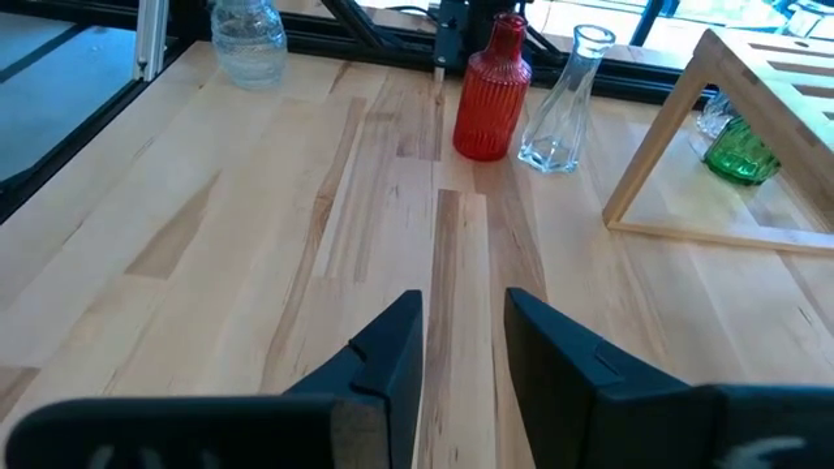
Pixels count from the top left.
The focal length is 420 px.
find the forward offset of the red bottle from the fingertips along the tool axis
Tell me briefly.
Roughly 29.7 cm ahead of the tips.
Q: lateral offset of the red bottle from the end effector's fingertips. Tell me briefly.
Should be 5.2 cm to the right.
